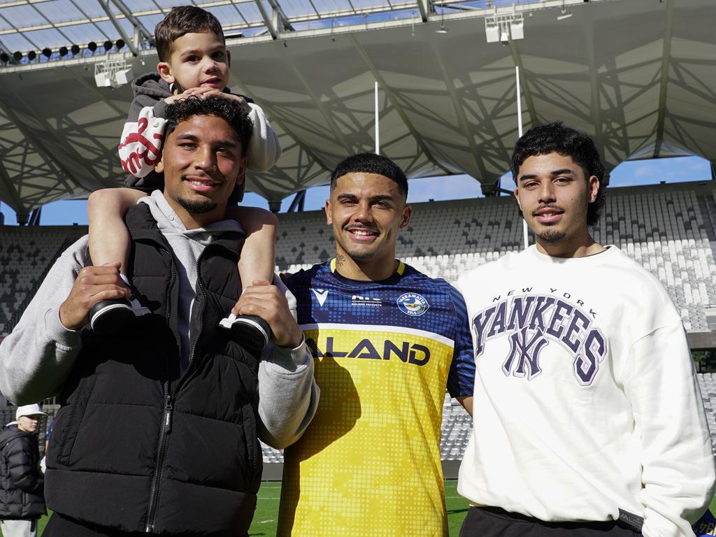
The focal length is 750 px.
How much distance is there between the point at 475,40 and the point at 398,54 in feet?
6.98

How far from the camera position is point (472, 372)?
2789 mm

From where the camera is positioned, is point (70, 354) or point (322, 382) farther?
point (322, 382)

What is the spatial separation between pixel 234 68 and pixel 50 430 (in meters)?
20.2

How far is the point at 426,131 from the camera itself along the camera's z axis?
25969 mm

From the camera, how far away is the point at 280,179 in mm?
30938

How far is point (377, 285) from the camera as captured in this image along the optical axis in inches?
113

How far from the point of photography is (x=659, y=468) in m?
2.21

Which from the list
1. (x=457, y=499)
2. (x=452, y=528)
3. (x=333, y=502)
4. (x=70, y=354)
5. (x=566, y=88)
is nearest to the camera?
(x=70, y=354)

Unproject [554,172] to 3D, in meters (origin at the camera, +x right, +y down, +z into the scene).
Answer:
(0.68, -0.33, 2.61)

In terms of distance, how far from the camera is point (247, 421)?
218 centimetres

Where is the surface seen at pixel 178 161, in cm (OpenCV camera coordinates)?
(-56, -33, 234)

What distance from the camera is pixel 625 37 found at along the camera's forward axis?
19.0 meters

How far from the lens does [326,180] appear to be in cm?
3092

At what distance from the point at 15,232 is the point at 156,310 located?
34.4 metres

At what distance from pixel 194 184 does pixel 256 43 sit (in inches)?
726

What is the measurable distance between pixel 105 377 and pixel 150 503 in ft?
1.21

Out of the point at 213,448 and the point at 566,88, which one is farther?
the point at 566,88

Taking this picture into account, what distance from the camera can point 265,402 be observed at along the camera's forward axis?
2213 mm

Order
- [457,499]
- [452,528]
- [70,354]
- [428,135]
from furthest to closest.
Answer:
[428,135]
[457,499]
[452,528]
[70,354]

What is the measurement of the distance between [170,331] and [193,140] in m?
0.61

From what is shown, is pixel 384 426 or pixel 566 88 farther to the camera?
pixel 566 88

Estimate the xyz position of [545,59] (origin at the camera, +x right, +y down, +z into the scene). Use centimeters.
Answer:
(507, -564, 2038)
